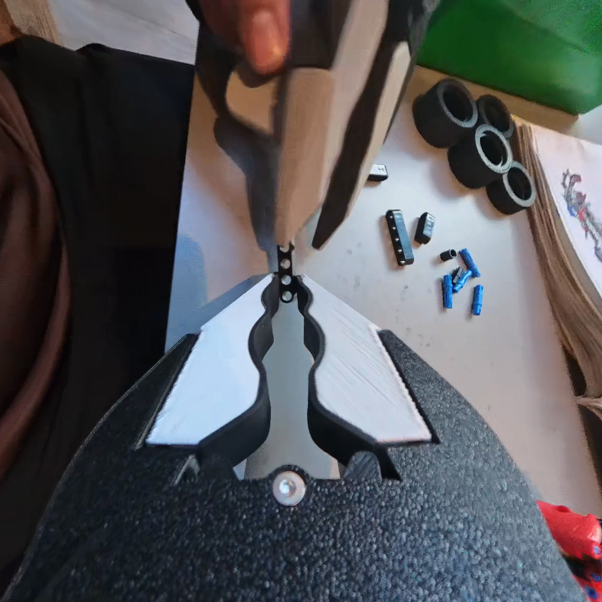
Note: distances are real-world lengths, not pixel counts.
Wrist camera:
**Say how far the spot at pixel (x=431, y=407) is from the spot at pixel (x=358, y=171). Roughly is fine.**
Somewhere around 5 inches.

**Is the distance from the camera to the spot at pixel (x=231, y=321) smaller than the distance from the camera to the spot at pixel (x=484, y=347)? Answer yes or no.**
Yes

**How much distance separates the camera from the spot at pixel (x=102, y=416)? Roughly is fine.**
The spot at pixel (x=102, y=416) sits about 7 inches away.

